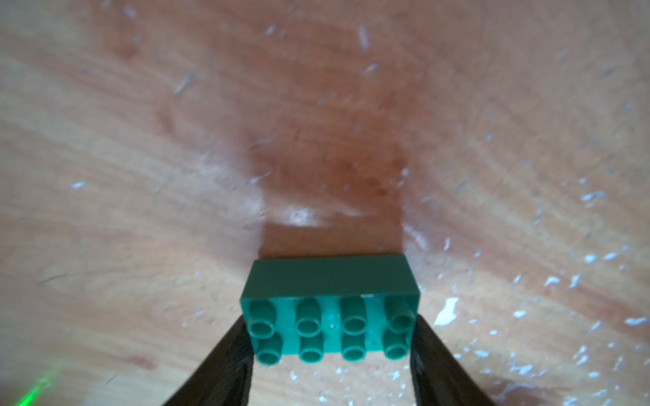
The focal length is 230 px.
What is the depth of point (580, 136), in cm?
7.6
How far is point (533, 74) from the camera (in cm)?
6.8
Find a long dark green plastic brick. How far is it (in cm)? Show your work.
Location: (319, 306)
Opposite edges: (243, 313), (417, 306)
Span in pixels = √((417 − 243)² + (313 − 306)²) = 174 px
Real span ≈ 6.1 cm
Distance = focal length × real span / span in pixels = 230 × 6.1 / 174 = 8.1 cm
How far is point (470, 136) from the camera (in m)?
0.076
